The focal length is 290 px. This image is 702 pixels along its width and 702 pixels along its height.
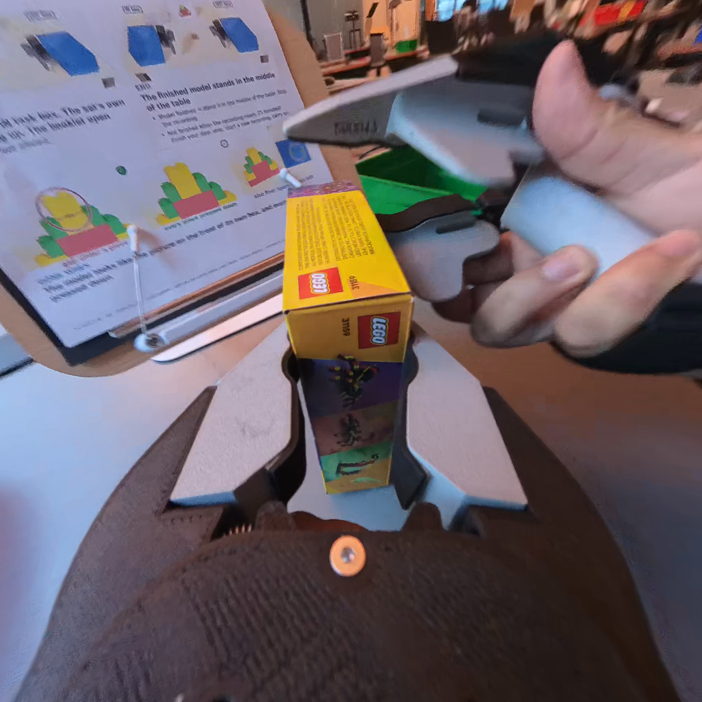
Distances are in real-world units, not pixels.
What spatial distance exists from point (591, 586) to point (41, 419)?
43.2 cm

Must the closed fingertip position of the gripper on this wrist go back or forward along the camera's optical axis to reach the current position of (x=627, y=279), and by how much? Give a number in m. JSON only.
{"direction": "back", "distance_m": 0.054}

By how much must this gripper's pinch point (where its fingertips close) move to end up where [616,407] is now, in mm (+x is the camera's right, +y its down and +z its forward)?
(207, 58, 76)

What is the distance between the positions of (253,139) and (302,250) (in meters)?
0.232

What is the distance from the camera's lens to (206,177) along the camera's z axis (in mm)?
261

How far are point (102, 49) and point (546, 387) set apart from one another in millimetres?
433

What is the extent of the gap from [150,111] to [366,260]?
0.859 feet

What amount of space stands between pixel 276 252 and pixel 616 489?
1.075ft

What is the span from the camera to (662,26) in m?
3.506

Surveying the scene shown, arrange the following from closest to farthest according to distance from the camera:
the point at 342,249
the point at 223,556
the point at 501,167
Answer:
the point at 223,556
the point at 501,167
the point at 342,249

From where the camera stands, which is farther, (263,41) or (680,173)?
(263,41)

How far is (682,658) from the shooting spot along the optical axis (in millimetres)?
138

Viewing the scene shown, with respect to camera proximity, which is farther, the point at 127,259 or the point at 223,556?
the point at 127,259

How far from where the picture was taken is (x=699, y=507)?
17.7cm

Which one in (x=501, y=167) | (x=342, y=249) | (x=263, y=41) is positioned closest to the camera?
(x=501, y=167)

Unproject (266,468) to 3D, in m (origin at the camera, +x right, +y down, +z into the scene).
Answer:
(-0.020, 0.027, 0.068)

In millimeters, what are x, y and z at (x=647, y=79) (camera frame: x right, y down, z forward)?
(961, -880, 954)

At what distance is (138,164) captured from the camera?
0.778 ft

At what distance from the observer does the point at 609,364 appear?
117 mm

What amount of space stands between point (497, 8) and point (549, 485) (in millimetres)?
4370

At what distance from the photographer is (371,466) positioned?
180mm

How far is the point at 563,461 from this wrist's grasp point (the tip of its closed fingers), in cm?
18.3

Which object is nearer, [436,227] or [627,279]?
[627,279]

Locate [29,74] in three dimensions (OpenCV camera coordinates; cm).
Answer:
(-22.0, -19.0, 20.2)

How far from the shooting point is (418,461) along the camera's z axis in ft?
0.229

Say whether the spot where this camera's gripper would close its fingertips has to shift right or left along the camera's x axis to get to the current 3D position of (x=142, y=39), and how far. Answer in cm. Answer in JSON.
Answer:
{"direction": "left", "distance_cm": 16.2}

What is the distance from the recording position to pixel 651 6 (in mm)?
3427
